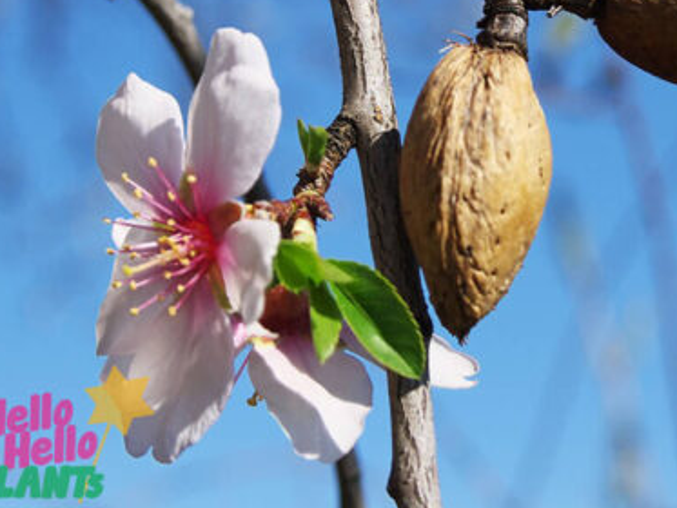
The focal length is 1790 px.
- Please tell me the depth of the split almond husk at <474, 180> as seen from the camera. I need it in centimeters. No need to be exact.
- 19 cm.
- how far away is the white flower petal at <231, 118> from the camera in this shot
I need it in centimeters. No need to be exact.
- I'd say 20 cm.
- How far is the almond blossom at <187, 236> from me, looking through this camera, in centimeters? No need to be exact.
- That's 21 cm.
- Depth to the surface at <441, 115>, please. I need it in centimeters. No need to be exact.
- Approximately 19 cm.
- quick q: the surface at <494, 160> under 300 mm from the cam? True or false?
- True
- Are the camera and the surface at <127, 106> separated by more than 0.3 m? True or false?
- False
